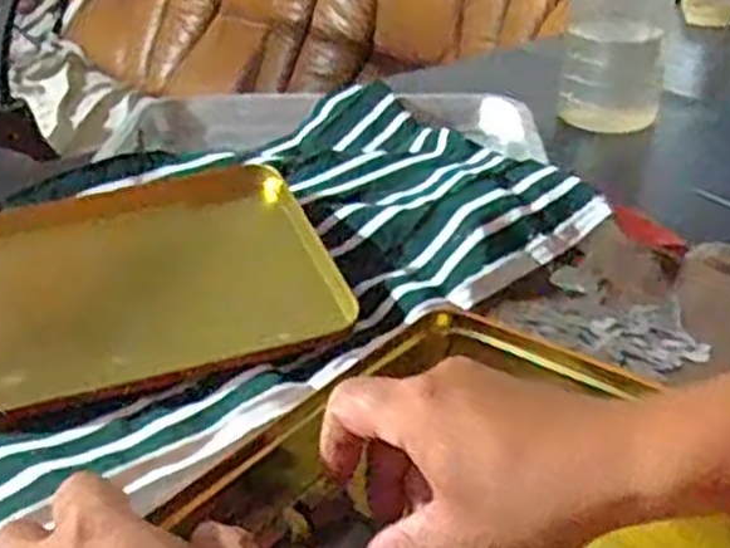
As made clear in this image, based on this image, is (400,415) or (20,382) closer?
(400,415)

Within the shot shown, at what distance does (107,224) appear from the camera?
64.5 centimetres

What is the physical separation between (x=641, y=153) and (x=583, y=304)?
0.37 m

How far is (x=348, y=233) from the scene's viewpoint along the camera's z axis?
0.65m

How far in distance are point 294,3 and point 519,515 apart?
5.502 ft

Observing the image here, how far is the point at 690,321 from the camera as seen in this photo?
1.938 feet

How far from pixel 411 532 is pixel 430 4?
1.53 m

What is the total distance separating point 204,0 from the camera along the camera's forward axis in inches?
85.08

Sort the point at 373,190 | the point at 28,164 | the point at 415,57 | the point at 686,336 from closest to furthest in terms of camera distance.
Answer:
the point at 686,336
the point at 373,190
the point at 28,164
the point at 415,57

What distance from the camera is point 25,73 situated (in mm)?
2245

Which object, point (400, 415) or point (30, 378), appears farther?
point (30, 378)

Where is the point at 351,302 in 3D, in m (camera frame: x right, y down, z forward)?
(-0.008, 0.017, 0.568)

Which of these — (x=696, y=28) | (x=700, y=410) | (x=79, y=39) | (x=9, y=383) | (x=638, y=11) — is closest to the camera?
(x=700, y=410)

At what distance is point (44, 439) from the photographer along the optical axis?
0.49m

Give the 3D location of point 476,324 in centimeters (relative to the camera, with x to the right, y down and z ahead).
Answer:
(5.8, 2.7, 48.8)

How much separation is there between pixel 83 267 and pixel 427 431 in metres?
0.33

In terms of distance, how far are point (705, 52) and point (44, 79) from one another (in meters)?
1.53

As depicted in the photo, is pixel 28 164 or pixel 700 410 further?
pixel 28 164

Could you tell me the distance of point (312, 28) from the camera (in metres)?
1.87

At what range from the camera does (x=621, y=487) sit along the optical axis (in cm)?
33.9

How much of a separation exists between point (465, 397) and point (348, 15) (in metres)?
1.58

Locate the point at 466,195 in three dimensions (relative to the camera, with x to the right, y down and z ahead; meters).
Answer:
(0.074, -0.057, 0.678)

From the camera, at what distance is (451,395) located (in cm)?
36.9
